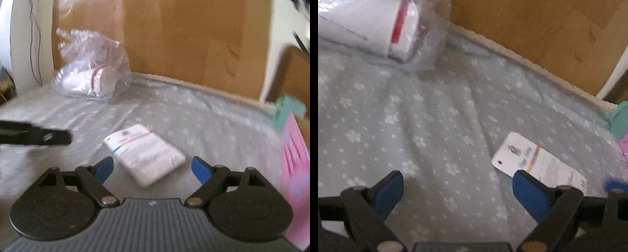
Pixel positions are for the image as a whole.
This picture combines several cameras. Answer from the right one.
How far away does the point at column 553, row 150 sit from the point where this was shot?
The range from the camera to the point at column 553, row 150 is 12.1 inches.

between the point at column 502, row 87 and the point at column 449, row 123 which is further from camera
Between the point at column 502, row 87 and the point at column 449, row 123, the one lying at greater depth is the point at column 502, row 87.

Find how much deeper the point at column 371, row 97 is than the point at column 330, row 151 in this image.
Relative to the camera, the point at column 371, row 97 is deeper than the point at column 330, row 151 by 2.6 inches.

